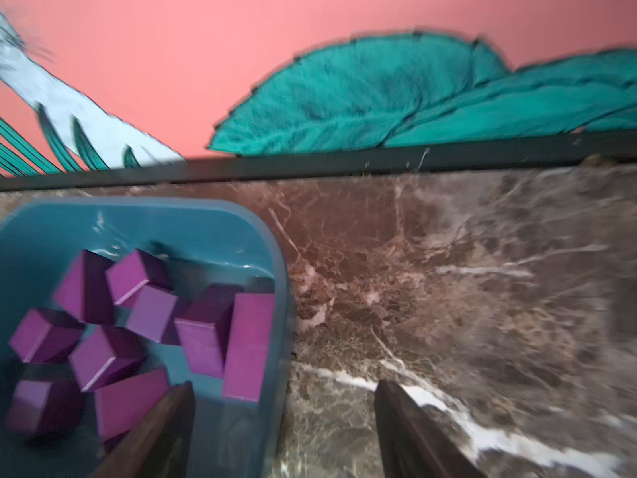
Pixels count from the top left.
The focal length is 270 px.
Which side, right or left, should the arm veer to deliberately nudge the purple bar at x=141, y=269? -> left
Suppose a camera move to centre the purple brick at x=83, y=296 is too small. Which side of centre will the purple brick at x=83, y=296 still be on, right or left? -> left
